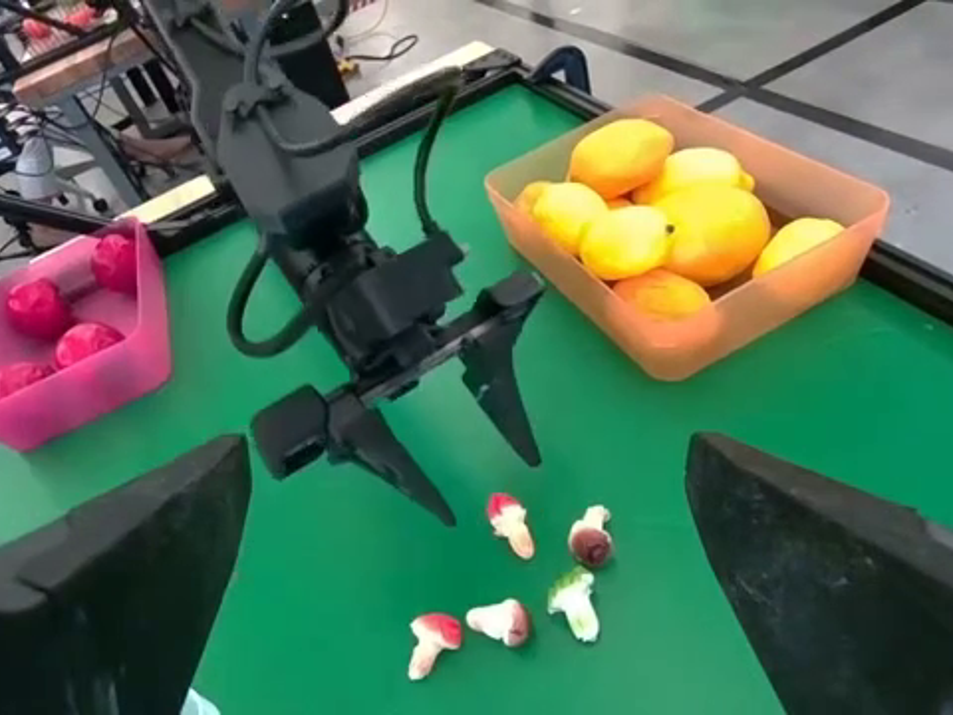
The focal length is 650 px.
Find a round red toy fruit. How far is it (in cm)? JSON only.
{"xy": [116, 249], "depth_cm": 74.5}
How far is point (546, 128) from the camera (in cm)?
74.5
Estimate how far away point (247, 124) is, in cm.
32.1
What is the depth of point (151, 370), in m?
0.616
